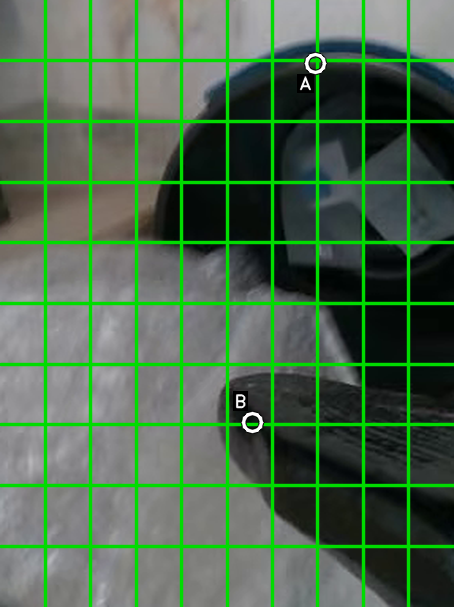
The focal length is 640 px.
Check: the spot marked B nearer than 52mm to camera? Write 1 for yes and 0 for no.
0

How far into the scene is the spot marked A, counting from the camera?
435mm

